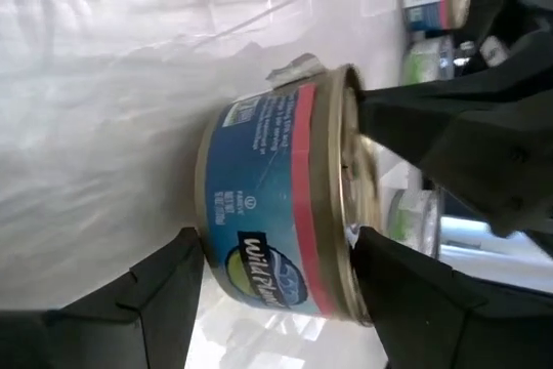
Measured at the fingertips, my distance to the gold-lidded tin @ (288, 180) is 30 mm.
